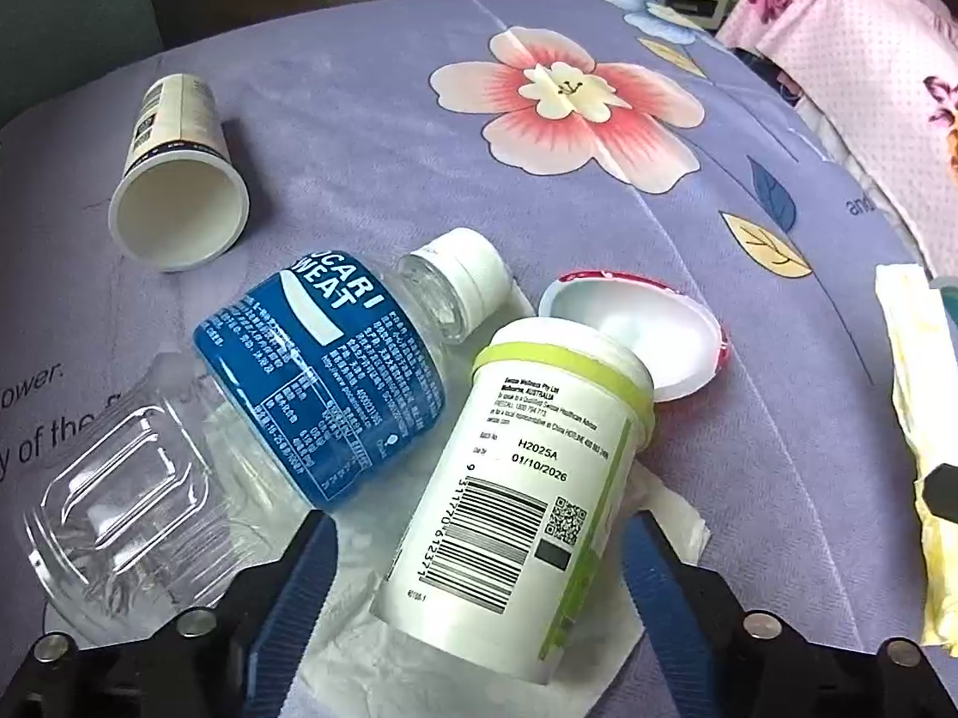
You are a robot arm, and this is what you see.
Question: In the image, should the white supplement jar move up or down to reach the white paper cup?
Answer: up

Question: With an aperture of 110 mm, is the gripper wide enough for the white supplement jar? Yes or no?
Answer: yes

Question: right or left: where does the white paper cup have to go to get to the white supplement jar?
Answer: right

